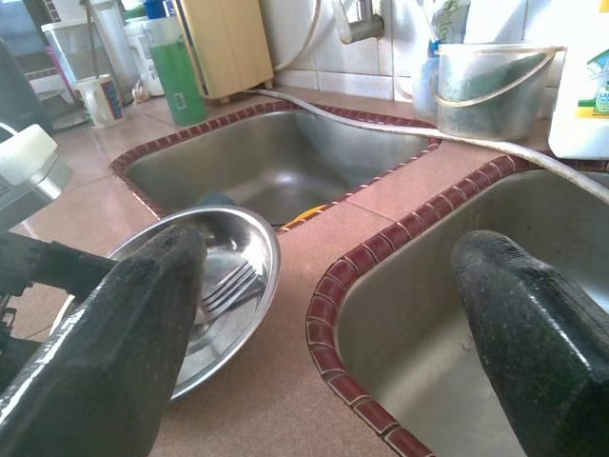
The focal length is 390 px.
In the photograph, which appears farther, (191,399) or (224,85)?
(224,85)

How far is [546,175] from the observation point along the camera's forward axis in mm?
369

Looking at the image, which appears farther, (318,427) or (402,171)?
(402,171)

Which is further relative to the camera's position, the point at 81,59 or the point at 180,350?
the point at 81,59

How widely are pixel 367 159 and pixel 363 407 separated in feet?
1.47

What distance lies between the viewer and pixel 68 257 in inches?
7.46

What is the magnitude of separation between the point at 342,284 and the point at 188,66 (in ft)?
1.80

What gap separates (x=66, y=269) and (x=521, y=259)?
7.87 inches

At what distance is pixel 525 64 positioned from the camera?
0.35 meters

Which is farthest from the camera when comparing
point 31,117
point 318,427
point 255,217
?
point 31,117

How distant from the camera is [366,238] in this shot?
0.31m

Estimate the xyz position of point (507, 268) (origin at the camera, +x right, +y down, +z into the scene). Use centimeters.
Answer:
(4.0, 0.9, 7.5)

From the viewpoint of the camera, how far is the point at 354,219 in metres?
0.34

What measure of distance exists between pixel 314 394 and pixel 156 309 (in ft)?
0.50

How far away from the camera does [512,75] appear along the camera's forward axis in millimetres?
362

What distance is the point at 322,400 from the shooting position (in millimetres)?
194

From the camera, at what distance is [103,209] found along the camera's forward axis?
444 mm

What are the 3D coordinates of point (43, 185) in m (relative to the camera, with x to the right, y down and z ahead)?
(-0.109, -0.016, 0.159)

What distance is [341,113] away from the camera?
0.61 m

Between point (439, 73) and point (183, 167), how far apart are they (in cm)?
44.7

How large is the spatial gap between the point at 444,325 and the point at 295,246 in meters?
0.19

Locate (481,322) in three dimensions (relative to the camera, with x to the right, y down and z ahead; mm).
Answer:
(38, 21, 82)

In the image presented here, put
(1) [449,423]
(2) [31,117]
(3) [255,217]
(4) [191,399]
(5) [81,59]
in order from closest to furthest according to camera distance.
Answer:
1. (4) [191,399]
2. (3) [255,217]
3. (1) [449,423]
4. (2) [31,117]
5. (5) [81,59]
